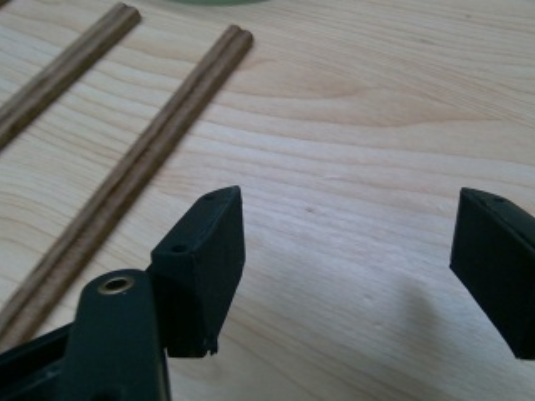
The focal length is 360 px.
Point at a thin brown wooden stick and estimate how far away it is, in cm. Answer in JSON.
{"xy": [0, 129], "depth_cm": 15.1}
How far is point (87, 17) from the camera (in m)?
0.20
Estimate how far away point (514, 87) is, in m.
0.17
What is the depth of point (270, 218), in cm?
13.4
